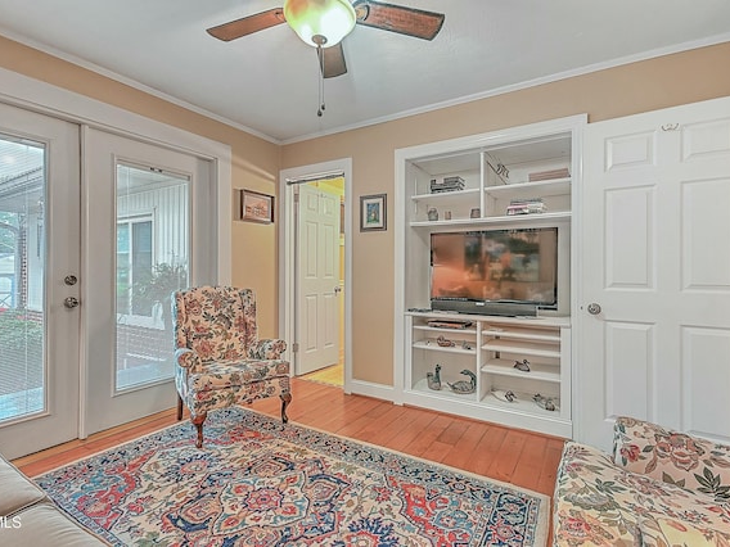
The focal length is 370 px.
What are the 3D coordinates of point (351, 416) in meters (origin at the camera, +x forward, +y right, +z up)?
(2.90, -0.11, -1.12)

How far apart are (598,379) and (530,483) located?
31.3 inches

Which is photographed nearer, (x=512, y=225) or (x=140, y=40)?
(x=140, y=40)

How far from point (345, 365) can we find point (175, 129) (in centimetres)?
245

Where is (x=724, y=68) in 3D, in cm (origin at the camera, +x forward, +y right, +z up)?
(210, 204, 116)

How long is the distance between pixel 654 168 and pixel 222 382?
2894 mm

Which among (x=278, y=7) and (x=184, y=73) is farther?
(x=184, y=73)

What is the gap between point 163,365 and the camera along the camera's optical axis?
9.85 feet

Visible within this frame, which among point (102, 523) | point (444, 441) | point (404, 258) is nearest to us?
point (102, 523)

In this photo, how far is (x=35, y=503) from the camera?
1.06m

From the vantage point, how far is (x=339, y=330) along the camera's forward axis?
4.77 m

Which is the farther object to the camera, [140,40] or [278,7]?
[140,40]

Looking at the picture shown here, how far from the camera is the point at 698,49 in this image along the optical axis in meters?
2.15

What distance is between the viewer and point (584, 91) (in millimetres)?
2466

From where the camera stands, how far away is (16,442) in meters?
2.20

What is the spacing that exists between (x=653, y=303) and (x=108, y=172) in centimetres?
359

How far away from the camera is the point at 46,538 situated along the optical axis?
896 millimetres

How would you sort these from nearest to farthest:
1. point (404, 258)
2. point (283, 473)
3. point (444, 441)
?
1. point (283, 473)
2. point (444, 441)
3. point (404, 258)

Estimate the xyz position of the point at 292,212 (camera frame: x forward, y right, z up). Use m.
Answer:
(3.93, -0.77, 0.64)

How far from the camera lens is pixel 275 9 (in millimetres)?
1575

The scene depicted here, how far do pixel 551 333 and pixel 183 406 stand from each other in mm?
2845

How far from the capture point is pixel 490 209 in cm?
302

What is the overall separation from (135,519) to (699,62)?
3784 millimetres
